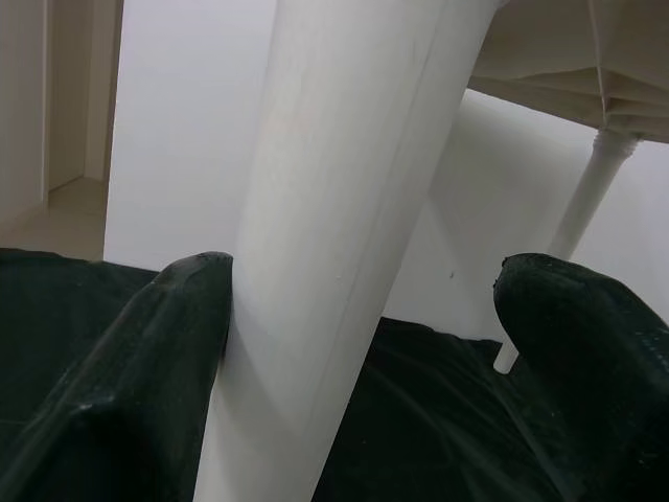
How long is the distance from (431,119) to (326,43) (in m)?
0.022

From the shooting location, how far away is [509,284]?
0.293 feet

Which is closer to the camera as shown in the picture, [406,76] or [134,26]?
[406,76]

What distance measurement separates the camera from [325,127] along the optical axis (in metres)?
0.073

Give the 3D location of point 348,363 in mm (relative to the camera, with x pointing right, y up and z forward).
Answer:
(2, -23, 89)

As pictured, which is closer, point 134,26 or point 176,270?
point 176,270

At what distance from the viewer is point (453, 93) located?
74mm

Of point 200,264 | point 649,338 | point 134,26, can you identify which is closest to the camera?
point 649,338

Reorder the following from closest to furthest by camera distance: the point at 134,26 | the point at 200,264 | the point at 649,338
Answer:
the point at 649,338 → the point at 200,264 → the point at 134,26

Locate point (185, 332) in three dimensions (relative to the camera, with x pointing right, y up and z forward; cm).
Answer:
(-2.4, -1.3, 6.6)

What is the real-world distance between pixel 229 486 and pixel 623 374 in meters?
0.081

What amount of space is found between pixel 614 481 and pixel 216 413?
7.1cm

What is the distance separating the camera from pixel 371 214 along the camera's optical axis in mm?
77

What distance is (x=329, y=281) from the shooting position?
8.0cm

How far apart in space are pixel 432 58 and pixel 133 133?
1.771 feet

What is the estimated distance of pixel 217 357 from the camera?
3.23 inches

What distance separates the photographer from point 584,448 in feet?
0.227

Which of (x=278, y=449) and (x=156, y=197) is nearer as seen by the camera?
(x=278, y=449)

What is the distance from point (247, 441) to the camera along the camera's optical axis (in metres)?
0.089

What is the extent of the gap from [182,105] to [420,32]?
52.5cm

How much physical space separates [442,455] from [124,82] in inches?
22.70

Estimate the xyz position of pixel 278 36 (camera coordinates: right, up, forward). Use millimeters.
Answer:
(-11, 39, 76)

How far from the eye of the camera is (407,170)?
0.248 feet
